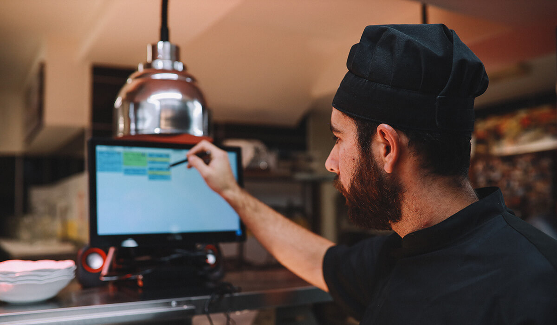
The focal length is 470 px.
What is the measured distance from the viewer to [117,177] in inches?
47.3

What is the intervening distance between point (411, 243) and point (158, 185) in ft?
2.33

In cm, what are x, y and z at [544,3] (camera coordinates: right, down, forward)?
(104, -62, 183)

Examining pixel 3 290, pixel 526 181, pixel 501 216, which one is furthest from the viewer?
pixel 526 181

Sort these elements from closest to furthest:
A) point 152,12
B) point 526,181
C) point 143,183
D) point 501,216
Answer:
point 501,216
point 143,183
point 152,12
point 526,181

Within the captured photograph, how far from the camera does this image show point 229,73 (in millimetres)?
3838

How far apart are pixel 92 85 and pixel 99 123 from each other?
28 centimetres

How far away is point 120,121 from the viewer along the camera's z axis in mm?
1173

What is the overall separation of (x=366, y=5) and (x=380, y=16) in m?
0.21

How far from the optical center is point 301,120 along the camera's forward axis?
4.82 metres

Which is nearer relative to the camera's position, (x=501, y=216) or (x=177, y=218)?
(x=501, y=216)

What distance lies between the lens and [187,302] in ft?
3.50

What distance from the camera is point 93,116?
3.50 meters

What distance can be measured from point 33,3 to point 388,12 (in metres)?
2.16

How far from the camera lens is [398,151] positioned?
2.63 feet

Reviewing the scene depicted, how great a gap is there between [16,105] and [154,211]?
441 cm

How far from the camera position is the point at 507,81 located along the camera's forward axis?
13.7ft

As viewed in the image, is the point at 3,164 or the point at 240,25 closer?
the point at 240,25

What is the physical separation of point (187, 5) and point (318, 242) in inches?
62.1

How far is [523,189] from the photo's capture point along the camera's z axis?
4430 millimetres

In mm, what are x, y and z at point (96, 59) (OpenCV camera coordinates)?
(-1325, -750, 3402)

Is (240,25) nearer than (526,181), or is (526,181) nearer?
(240,25)

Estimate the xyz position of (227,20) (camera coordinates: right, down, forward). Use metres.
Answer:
(-0.34, -0.96, 3.15)
